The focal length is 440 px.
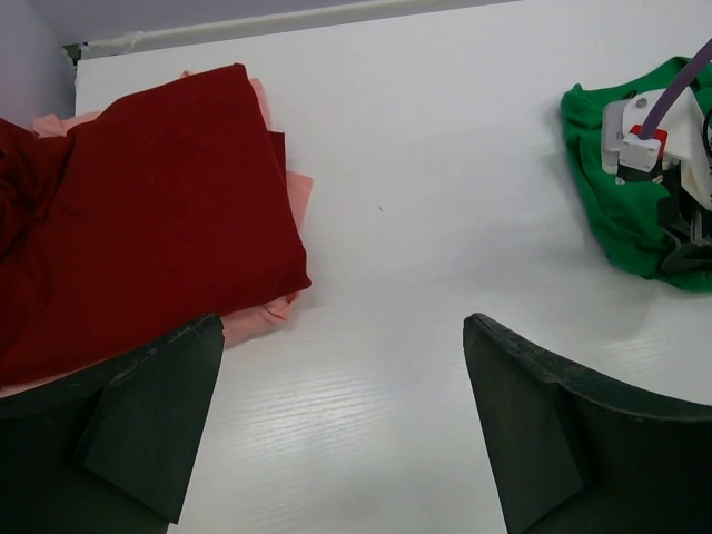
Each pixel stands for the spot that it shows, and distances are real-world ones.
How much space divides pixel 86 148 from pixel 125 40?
22.0 centimetres

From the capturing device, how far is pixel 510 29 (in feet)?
1.62

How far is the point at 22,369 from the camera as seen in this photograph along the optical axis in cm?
29.5

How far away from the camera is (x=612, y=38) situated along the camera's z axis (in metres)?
0.49

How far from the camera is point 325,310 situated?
366 mm

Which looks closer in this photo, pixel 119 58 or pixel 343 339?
pixel 343 339

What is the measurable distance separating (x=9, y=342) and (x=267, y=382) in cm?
17.7

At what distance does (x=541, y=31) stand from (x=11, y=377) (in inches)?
23.55

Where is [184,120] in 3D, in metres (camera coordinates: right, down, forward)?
(-0.140, -0.122, 0.345)

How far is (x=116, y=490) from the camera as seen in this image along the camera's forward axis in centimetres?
8.5

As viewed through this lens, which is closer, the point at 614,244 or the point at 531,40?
the point at 614,244

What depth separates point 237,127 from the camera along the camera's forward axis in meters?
0.34

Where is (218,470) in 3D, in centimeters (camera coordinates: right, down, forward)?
(-10.4, 14.5, 31.8)

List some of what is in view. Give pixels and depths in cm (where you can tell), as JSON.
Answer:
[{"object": "folded green t-shirt", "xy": [623, 211], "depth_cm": 37.6}, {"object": "pale pink t-shirt", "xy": [292, 189]}, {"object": "folded dark red t-shirt", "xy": [145, 211], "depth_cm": 33.1}]

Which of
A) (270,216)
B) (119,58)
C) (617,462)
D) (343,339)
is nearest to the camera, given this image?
(617,462)

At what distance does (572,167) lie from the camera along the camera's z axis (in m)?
0.42

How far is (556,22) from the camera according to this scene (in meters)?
0.50

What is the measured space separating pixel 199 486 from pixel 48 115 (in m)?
0.38
